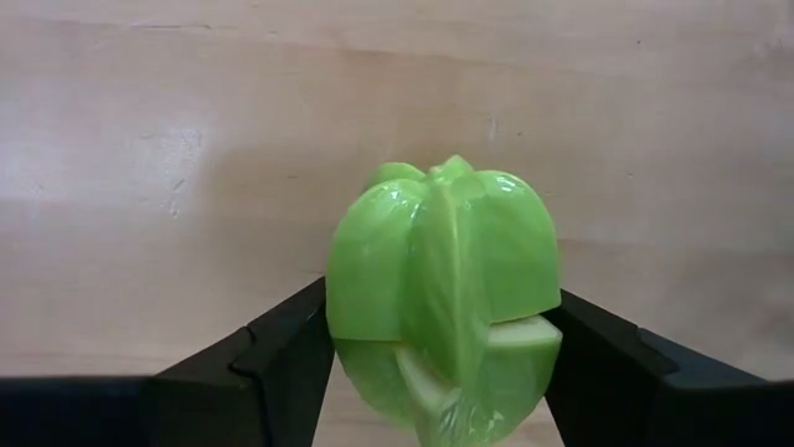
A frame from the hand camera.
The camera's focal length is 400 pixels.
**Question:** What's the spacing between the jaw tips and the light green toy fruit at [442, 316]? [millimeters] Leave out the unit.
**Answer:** 33

